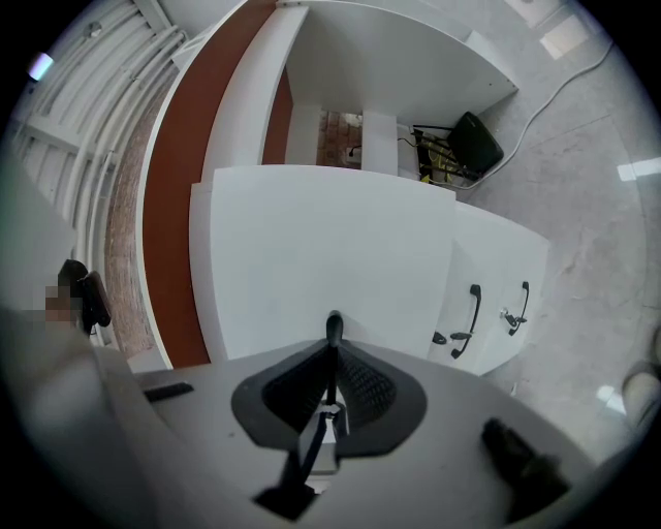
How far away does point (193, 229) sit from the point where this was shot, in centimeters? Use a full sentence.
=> From the viewpoint of this photo, point (193, 229) is 14.4 cm away.
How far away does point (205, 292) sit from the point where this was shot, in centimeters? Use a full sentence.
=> From the viewpoint of this photo, point (205, 292) is 15.5 cm away.
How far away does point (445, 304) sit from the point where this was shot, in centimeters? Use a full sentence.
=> From the viewpoint of this photo, point (445, 304) is 16.7 cm away.
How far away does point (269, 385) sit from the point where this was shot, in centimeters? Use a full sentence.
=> From the viewpoint of this photo, point (269, 385) is 4.7 cm away.
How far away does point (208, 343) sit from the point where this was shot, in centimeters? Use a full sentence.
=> From the viewpoint of this photo, point (208, 343) is 16.5 cm away.
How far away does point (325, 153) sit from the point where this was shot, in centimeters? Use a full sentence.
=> From the viewpoint of this photo, point (325, 153) is 73.4 cm away.
